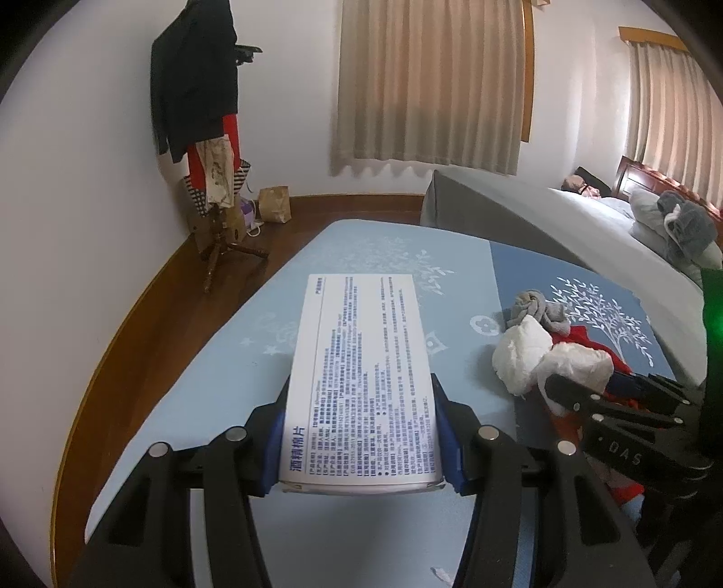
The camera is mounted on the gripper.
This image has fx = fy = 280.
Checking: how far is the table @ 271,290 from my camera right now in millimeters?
299

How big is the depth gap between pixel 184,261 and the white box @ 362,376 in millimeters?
1130

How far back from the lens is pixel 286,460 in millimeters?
80

